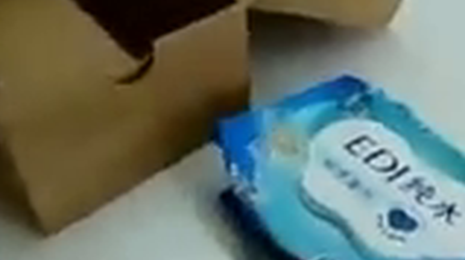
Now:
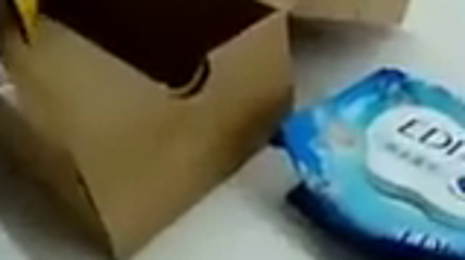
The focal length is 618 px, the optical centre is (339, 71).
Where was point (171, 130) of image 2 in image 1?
[106, 113]
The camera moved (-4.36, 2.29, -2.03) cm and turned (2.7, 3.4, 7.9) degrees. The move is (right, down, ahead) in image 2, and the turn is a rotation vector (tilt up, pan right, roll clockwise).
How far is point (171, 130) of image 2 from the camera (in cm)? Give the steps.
Match in image 1: (106, 113)
Lens distortion: too large to triangulate
Depth ≈ 31.3 cm
